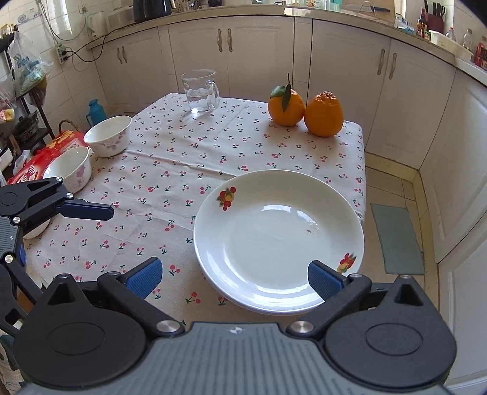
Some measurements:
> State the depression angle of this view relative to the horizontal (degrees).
47
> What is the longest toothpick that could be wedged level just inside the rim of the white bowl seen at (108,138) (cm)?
10
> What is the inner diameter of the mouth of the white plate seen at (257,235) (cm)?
17
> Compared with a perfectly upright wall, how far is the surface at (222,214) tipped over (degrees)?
33
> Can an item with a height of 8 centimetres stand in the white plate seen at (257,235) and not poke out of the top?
no
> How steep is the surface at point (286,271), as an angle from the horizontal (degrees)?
1
